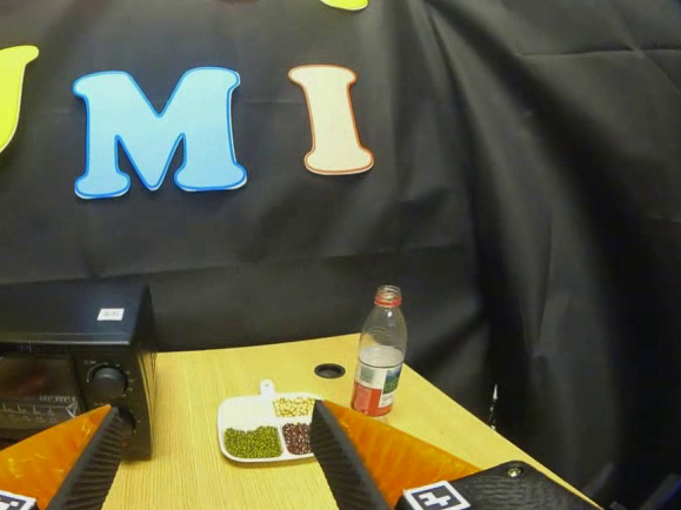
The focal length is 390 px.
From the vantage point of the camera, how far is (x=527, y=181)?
77.6 cm

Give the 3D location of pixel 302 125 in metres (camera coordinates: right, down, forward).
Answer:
(-0.063, -0.301, 0.737)

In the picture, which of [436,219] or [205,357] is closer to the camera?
[205,357]

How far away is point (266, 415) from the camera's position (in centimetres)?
44.6

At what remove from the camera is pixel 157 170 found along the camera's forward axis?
615mm

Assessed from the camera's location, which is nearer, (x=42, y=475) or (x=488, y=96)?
(x=42, y=475)

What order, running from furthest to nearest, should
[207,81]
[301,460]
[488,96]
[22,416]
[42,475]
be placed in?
[488,96]
[207,81]
[301,460]
[22,416]
[42,475]

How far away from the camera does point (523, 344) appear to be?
0.77 metres

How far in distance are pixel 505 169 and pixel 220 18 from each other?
73.5cm

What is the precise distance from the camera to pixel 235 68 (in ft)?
2.20

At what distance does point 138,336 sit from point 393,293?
292 millimetres

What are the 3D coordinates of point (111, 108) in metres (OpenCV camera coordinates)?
(-0.408, -0.323, 0.566)

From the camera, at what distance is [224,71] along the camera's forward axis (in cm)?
65.9

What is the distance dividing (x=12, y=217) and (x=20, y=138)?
0.600ft

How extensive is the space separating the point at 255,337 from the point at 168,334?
0.17 meters

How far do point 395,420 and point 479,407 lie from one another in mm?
571

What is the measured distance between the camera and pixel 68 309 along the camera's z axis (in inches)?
13.95

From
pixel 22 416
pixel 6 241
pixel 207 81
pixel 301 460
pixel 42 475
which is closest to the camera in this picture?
pixel 42 475

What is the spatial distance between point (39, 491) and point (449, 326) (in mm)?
884

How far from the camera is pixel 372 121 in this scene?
31.72 inches

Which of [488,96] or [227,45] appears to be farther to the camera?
[488,96]

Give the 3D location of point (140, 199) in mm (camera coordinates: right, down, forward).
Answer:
(-356, -118, 608)

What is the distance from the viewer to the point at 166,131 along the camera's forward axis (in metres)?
0.62
